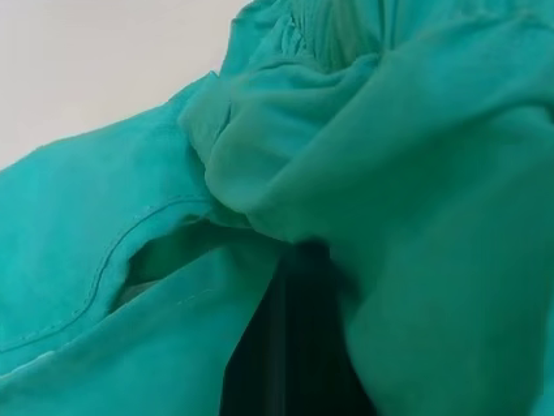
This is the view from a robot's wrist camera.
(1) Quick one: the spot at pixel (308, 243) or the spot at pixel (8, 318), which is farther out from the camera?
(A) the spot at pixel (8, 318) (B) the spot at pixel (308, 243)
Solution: (A)
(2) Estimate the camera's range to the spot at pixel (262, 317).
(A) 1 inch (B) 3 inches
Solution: (B)
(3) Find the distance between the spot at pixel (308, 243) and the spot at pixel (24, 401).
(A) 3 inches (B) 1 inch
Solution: (A)
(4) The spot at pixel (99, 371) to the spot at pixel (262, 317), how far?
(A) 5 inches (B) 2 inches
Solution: (B)
